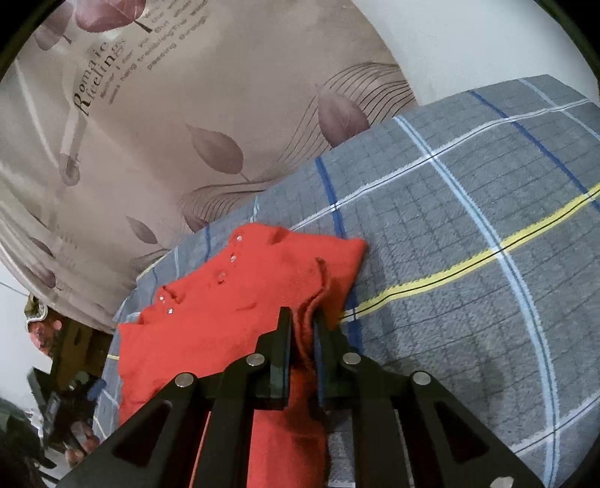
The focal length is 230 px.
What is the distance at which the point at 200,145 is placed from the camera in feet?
0.797

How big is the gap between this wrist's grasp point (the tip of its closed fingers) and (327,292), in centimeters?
2.1

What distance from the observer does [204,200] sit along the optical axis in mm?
328

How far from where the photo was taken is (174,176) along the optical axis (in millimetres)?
286

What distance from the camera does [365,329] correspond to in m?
0.129

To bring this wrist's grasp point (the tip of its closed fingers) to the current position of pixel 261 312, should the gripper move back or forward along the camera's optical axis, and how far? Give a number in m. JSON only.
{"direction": "forward", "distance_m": 0.043}

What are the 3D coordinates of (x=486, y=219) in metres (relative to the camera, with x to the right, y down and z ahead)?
(0.121, -0.023, 0.112)

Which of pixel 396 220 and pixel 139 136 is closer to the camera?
pixel 396 220

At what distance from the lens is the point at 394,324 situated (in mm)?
120

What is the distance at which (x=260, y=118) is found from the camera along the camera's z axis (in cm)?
22.6

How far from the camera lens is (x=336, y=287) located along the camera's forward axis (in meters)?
0.142

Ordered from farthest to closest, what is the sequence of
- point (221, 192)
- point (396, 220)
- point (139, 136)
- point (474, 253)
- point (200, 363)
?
point (221, 192), point (139, 136), point (200, 363), point (396, 220), point (474, 253)

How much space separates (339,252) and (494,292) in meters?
0.106

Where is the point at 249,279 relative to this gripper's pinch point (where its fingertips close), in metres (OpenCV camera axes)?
(-0.045, -0.015, 0.073)

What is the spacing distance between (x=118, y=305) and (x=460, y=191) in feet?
3.154

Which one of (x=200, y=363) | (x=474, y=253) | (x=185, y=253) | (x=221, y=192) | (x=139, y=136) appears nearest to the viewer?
(x=474, y=253)

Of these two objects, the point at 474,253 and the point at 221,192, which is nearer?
the point at 474,253

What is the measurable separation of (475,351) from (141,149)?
0.390m

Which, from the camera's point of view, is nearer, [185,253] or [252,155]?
[252,155]

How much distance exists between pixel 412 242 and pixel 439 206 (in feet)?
0.118

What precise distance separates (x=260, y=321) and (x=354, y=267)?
79mm

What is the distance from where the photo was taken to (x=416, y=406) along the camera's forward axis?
5.4cm

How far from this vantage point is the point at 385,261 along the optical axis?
0.482 feet

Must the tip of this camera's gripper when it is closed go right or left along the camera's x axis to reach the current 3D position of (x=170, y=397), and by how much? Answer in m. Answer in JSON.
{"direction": "left", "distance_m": 0.043}

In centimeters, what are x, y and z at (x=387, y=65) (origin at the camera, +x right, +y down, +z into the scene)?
(9.3, -19.9, 17.0)

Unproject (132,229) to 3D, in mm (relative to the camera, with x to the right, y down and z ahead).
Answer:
(-352, -53, 393)

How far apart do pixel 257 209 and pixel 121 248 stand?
0.397 metres
